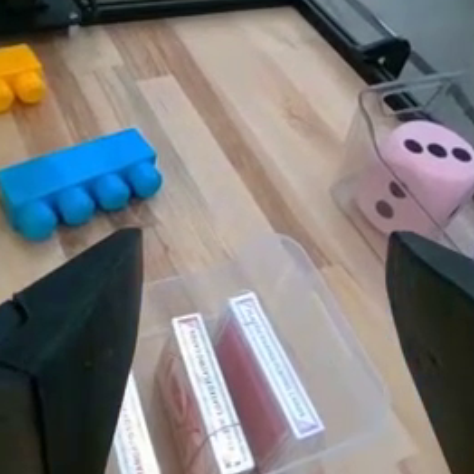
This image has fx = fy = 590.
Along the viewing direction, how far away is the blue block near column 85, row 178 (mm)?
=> Roughly 468 mm.
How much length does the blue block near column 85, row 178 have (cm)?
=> 12.6 cm or so.
